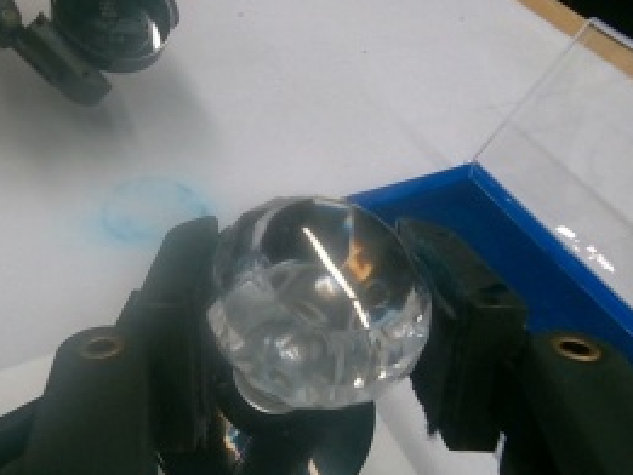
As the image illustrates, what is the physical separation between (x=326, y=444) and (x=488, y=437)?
3.3 cm

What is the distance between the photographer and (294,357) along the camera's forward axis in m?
0.080

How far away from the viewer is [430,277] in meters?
0.093

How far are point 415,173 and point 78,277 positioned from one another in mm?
185

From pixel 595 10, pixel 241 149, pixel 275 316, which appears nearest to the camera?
pixel 275 316

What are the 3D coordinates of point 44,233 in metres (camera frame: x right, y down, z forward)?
(-0.119, -0.002, 0.220)

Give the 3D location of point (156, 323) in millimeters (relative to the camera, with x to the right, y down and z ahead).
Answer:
(-23, 13, 75)

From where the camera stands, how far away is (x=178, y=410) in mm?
78

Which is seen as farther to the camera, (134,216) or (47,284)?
(134,216)

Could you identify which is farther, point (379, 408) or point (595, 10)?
point (595, 10)

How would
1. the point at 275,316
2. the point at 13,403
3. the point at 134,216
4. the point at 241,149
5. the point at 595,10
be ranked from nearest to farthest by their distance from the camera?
1. the point at 275,316
2. the point at 13,403
3. the point at 134,216
4. the point at 241,149
5. the point at 595,10

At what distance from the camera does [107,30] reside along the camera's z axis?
22.7 cm

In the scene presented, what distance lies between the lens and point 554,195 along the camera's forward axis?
31.3cm

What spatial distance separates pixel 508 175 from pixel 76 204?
23.6cm

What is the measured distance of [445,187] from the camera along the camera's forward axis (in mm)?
274

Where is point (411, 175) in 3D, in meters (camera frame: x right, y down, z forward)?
(0.051, -0.034, 0.299)

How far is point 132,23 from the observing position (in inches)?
9.22

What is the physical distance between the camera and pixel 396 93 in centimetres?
35.5

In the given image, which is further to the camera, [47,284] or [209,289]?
[47,284]

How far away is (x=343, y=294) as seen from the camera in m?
0.083

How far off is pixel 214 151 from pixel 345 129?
8.2 centimetres

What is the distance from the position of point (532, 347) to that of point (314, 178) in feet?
0.702
